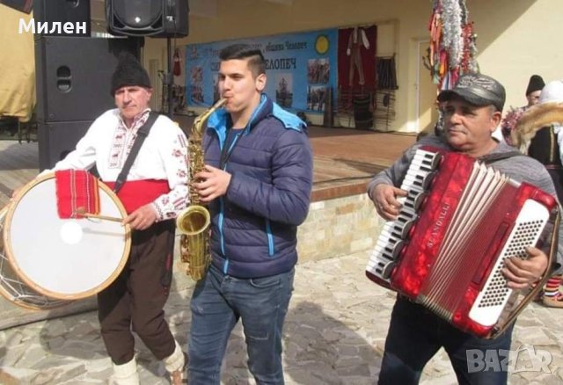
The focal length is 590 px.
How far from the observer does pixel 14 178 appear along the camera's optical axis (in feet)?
21.3

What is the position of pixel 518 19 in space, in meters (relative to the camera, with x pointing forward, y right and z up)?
(11.36, 4.56, 3.33)

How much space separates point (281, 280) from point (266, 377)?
44cm

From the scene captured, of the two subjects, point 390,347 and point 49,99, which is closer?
point 390,347

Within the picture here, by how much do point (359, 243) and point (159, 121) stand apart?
12.0 feet

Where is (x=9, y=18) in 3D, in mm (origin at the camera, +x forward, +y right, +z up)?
(5840, -2693, 1718)

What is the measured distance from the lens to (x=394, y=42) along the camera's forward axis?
43.7 ft

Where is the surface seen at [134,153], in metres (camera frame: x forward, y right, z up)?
(2.84, -0.71, 0.19)

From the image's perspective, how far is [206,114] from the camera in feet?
7.66

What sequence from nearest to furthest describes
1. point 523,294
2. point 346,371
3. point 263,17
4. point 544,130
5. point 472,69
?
point 523,294, point 346,371, point 544,130, point 472,69, point 263,17

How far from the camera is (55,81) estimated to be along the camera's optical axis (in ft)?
13.8

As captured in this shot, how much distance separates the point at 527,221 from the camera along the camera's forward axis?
1914 mm

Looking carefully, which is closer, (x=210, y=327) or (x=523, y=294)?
(x=523, y=294)

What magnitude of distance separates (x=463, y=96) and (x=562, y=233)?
70cm

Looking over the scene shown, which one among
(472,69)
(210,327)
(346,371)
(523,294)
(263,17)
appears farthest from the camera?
(263,17)

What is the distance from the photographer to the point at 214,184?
2217 mm

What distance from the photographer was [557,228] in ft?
6.43

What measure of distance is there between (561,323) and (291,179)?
316 centimetres

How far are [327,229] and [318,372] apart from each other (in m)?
2.36

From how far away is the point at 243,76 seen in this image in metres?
2.36

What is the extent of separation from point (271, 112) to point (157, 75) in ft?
62.5

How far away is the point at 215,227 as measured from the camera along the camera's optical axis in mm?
2488

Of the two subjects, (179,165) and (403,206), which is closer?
(403,206)
